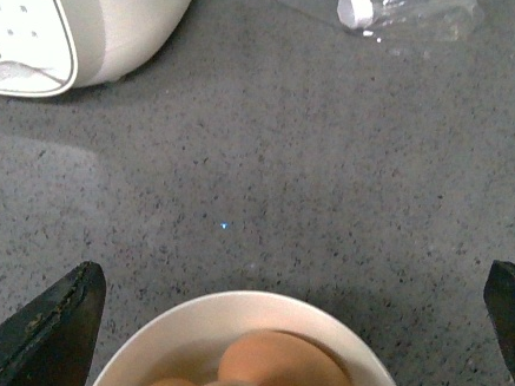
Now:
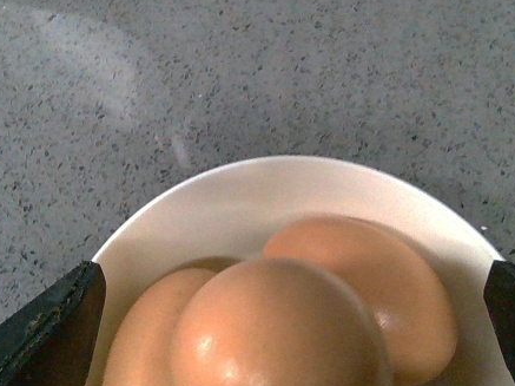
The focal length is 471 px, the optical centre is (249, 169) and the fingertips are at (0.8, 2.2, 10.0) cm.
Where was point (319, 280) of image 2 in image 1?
out of view
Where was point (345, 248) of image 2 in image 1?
[280, 359]
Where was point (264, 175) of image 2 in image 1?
[220, 307]
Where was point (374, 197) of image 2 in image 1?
[298, 321]
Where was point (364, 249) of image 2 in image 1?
[292, 360]
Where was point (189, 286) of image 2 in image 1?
out of view
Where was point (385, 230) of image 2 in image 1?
[308, 344]
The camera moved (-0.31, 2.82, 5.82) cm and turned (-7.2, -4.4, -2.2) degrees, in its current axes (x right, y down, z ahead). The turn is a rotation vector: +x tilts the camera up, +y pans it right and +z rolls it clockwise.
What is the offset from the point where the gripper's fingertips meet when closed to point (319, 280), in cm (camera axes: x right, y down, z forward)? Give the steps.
Match in image 1: out of view, so can't triangulate
Depth by eye ~ 8.4 cm
Right of the camera = (x - centre x) * depth / focal length = (319 - 249) * 8.4 / 471 = 1.2 cm
Down from the camera = (y - centre y) * depth / focal length = (280 - 169) * 8.4 / 471 = 2.0 cm
From the fingertips = (right, down, depth) - fingertips = (1.2, 2.0, 8.4) - (0.8, 2.2, 10.0) = (0.4, -0.2, -1.6) cm
Would closing now pinch that exact spot? maybe
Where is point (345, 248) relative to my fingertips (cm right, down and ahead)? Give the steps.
Match in image 1: (280, 359)
Lens distortion: small
With the camera's turn undone = (280, 359) rotated by (7.2, 4.4, 2.2) degrees = (309, 296)
Parallax in y = 296 - 248 = 48 px
Pixels from centre = 296 - 169 = 127 px
Depth = (focal length * move down - pixels from centre * move ahead) / parallax = (471 * 2.82 - 127 * 5.82) / 48 = (1328.22 - 739.14) / 48 = 589.08 / 48 = 12.3 cm
Right of the camera = (x - centre x) * depth / focal length = (345 - 249) * 12.3 / 471 = 2.5 cm
Down from the camera = (y - centre y) * depth / focal length = (248 - 169) * 12.3 / 471 = 2.1 cm
From the fingertips = (right, down, depth) - fingertips = (2.5, 2.1, 12.3) - (0.8, 2.2, 10.0) = (1.7, -0.1, 2.3) cm
Would closing now pinch that exact spot? no
